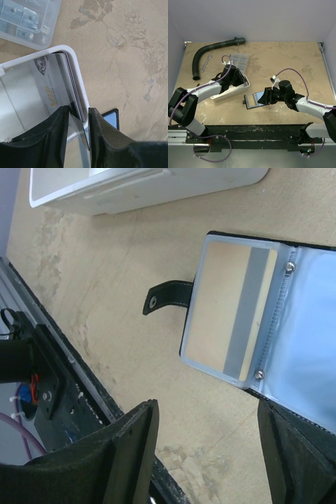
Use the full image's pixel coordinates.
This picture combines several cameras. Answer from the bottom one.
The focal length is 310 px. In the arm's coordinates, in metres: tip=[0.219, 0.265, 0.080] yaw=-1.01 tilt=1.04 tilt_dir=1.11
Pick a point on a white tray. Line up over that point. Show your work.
White tray: pixel (141, 189)
Going straight down, the gripper lands at: (273, 382)
Error right in the image ≈ -0.090 m
Error up in the image ≈ 0.140 m
Image right, in the arm's axes = (cos(yaw), sin(yaw)) = (cos(-1.01), sin(-1.01)) = (0.532, -0.847)
Image up, in the arm's axes = (-sin(yaw), cos(yaw)) = (0.847, 0.532)
Move = error right * image right + error up * image up = -0.090 * (0.532, -0.847) + 0.140 * (0.847, 0.532) = (0.071, 0.151) m
Goal = tip + move = (0.219, 0.265) + (0.071, 0.151) = (0.290, 0.416) m
Distance to move = sqrt(0.071^2 + 0.151^2) = 0.167 m
Lined up before moving (within 0.02 m)? 0.167 >= 0.02, so no
